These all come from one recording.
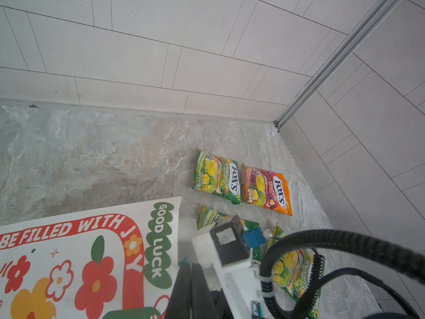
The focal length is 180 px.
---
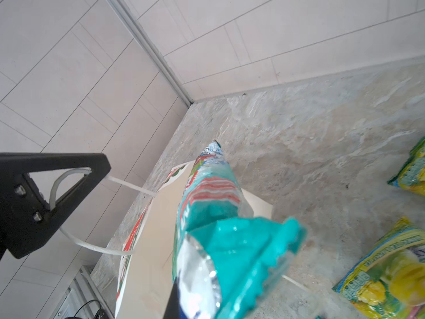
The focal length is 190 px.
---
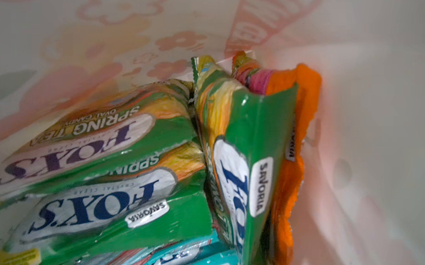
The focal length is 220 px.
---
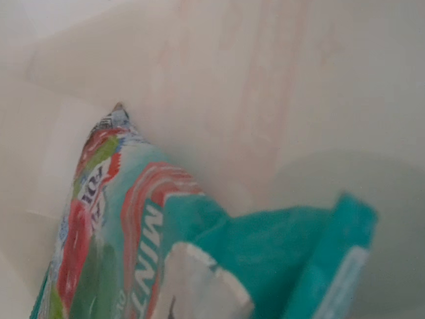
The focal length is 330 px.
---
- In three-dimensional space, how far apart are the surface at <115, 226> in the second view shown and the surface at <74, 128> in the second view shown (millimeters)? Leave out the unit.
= 350
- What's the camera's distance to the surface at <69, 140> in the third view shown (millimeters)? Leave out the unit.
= 149
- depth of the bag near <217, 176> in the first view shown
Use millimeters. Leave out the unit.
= 496
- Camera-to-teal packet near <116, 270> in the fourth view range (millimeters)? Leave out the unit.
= 96
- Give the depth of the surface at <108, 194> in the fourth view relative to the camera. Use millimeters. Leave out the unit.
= 111
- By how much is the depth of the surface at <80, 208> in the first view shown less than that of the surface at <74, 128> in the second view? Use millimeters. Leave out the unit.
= 243
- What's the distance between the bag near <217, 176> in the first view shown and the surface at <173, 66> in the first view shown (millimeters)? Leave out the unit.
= 324
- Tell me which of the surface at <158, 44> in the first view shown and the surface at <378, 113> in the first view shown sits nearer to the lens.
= surface at <158, 44> in the first view shown
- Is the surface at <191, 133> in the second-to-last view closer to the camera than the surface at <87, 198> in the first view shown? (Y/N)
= Y.
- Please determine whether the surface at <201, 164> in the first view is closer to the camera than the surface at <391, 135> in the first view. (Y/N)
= Y.
